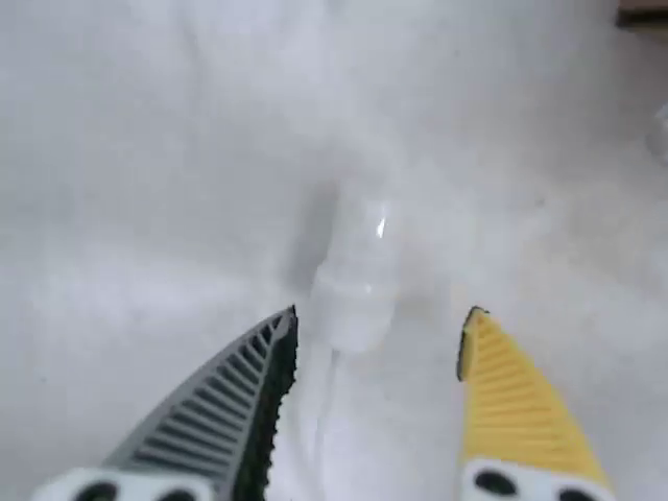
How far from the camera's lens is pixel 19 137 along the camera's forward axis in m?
0.125

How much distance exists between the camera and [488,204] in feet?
0.436

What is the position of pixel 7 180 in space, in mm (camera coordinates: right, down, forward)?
(-89, -19, 128)

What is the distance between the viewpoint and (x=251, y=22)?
0.381ft

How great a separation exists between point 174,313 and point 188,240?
2.4cm

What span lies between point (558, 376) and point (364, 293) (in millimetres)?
71

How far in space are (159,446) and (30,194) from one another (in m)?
0.087

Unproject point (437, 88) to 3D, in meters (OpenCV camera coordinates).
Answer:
(0.026, -0.042, 0.122)

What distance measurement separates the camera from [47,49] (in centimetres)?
11.7

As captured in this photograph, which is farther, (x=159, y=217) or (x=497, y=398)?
(x=159, y=217)

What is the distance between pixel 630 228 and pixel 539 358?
0.048 m

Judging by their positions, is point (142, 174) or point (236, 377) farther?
point (142, 174)

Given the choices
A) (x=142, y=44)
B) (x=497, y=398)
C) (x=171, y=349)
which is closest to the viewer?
(x=497, y=398)

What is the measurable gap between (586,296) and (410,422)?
0.068 meters

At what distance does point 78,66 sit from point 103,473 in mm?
97

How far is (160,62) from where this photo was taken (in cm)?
11.9

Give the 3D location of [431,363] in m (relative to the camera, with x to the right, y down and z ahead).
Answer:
(0.031, 0.036, 0.151)

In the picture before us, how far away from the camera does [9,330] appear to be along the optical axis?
0.143 m

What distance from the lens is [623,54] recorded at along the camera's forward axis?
120mm

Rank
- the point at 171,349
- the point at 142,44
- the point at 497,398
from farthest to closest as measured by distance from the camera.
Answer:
the point at 171,349, the point at 142,44, the point at 497,398

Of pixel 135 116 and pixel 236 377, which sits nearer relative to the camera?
pixel 236 377

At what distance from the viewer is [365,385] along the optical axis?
0.501ft

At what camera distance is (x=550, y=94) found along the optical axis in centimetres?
12.3
